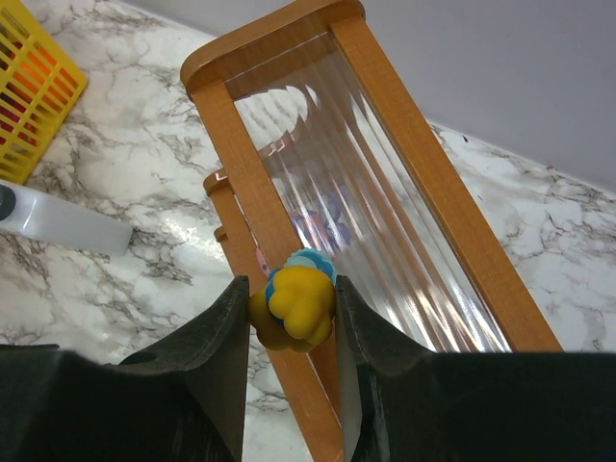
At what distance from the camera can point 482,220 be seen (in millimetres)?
182

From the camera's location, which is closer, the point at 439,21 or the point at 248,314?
the point at 248,314

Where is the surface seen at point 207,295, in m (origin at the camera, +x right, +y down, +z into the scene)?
(-0.133, 0.081, 0.487)

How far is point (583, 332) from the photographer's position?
17.11 inches

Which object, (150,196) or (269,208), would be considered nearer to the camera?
(269,208)

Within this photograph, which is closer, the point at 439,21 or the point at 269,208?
the point at 269,208

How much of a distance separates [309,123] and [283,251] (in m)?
0.075

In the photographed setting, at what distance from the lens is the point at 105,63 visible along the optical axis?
57.0 centimetres

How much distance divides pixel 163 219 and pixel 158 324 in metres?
0.139

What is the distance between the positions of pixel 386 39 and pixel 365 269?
0.322m

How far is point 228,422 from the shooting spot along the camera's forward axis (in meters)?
0.077

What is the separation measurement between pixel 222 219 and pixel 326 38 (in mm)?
181

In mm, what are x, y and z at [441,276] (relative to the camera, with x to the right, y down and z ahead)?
(64, 21, 185)

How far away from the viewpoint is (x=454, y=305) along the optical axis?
0.182 m

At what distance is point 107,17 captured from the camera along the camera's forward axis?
0.585 m

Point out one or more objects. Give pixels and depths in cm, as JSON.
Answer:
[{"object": "yellow toy", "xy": [300, 307], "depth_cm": 12.0}]

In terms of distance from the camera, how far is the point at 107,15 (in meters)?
0.586

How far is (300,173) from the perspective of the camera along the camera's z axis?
205 mm
